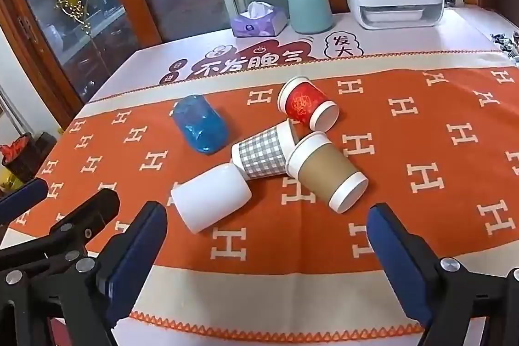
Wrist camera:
If the robot clears objects from right to left in the image, which does it pick first, the red cup at (301, 100) or the white cup at (207, 198)?
the red cup
If a point cloud filter discards everything nearer than a cutoff distance, which of the red cup at (301, 100) or the teal canister could survive while the other is cut?
the teal canister
At a constant speed, which of the white cup at (207, 198) or the teal canister would the camera reach sooner if heading straight for it?
the white cup
